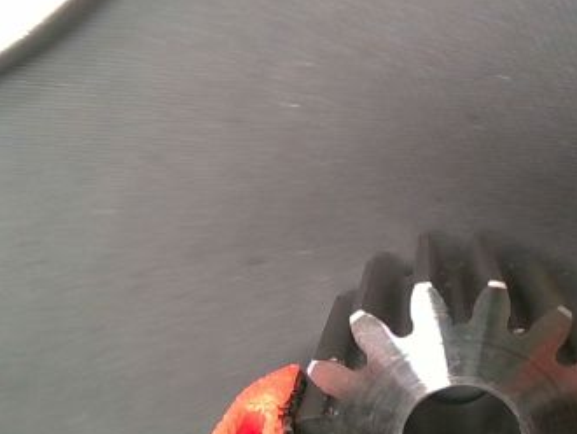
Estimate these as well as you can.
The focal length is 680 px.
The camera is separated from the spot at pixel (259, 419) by 83 mm.
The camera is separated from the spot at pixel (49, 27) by 113 mm.
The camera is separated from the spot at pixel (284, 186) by 112 mm.
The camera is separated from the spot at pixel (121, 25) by 111 mm.
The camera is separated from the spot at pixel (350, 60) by 105 mm.
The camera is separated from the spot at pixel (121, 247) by 120 mm.
